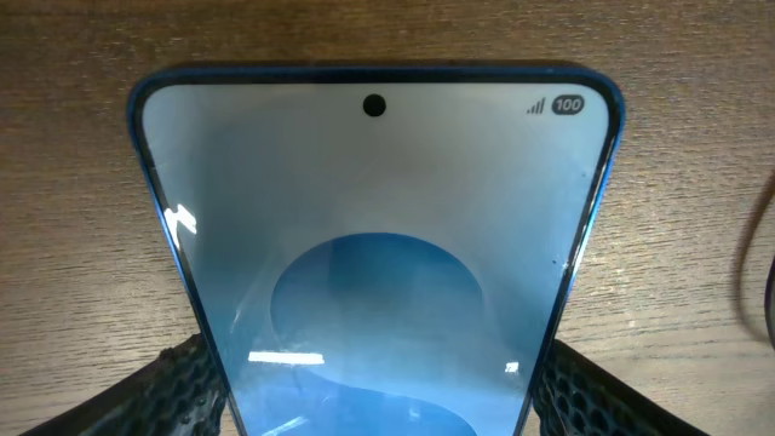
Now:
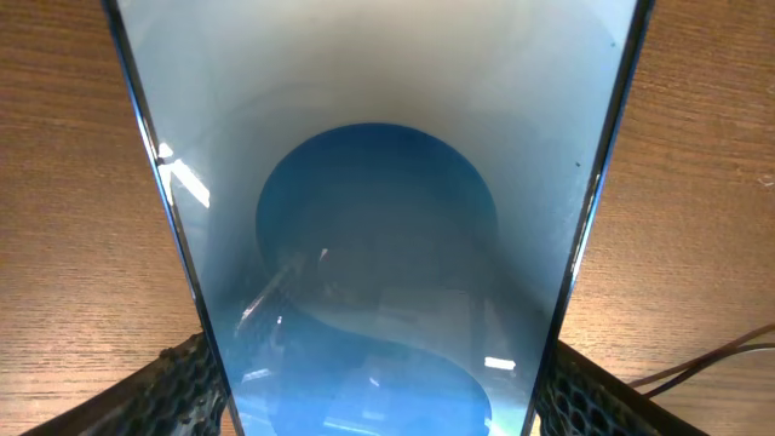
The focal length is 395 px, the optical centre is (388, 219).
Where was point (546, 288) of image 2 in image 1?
moved
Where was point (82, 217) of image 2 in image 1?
[33, 173]
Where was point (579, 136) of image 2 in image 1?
moved
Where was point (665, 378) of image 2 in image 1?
out of view
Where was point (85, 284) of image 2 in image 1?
[73, 273]
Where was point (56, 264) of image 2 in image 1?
[21, 251]
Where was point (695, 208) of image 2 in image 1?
out of view
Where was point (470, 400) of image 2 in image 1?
out of view
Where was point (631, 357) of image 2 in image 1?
out of view
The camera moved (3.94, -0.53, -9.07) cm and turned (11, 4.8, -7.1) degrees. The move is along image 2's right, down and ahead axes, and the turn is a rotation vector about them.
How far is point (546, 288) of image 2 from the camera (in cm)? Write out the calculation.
Match in image 1: it moved, so can't triangulate
Estimated depth ≈ 7.5 cm
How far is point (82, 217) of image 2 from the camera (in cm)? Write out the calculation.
Match in image 1: (33, 173)
Lens distortion: small
Corrected for the turn = (33, 173) rotated by (-11, -4.8, 7.1) degrees = (-21, 200)
Disparity in x = -21 − 82 = -103 px
Pixels from centre = -21 − 388 = -409 px
Depth = (focal length × move right − pixels from centre × move ahead) ÷ disparity = (395 × 3.94 − (-409) × (-9.07)) ÷ (-103) = (1556.3 − 3709.63) ÷ (-103) = -2153.33 ÷ (-103) = 20.9 cm
